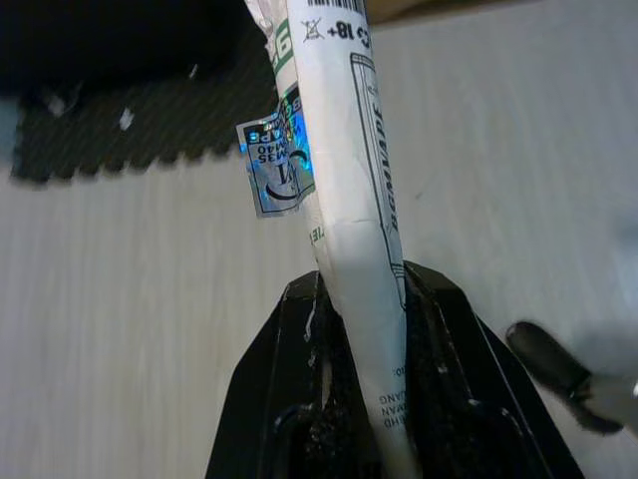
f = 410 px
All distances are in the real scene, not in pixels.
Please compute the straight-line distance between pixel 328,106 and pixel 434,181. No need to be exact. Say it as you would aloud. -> Sixty-six centimetres.
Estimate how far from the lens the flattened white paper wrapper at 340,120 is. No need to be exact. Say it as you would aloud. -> Seven centimetres.
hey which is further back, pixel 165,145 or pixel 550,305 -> Pixel 165,145.
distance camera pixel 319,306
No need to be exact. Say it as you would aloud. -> Seven centimetres.
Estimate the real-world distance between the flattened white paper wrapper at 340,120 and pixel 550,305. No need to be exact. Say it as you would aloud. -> Sixty-nine centimetres.
